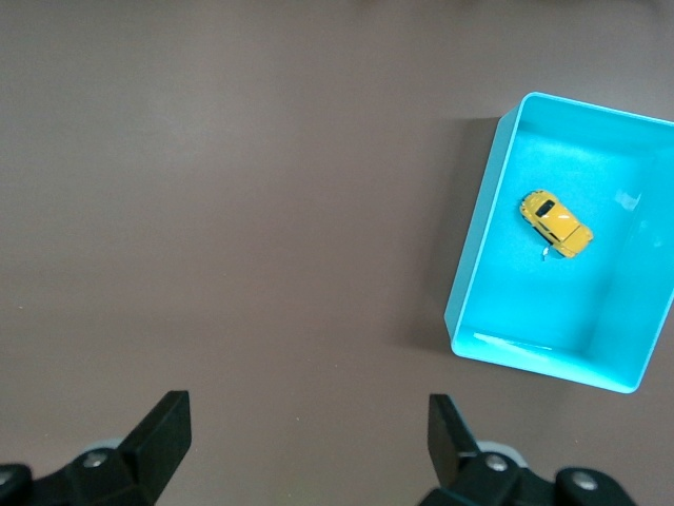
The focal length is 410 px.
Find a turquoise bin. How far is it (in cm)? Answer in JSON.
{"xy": [581, 318], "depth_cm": 59.2}
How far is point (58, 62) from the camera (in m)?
0.57
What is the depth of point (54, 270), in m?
0.63
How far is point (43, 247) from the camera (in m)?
0.62
